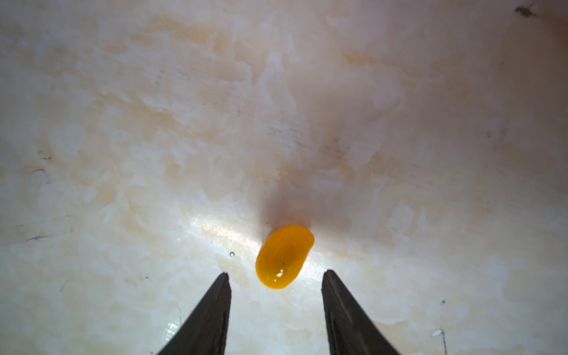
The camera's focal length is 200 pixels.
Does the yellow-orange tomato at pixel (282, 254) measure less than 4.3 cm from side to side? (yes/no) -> Yes.
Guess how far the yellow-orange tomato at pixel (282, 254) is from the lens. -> 11.2 cm.
